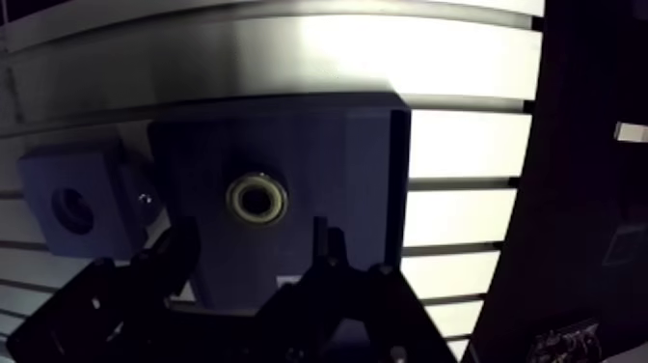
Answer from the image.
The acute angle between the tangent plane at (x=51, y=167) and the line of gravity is 87°.
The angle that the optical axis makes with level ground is 63°.
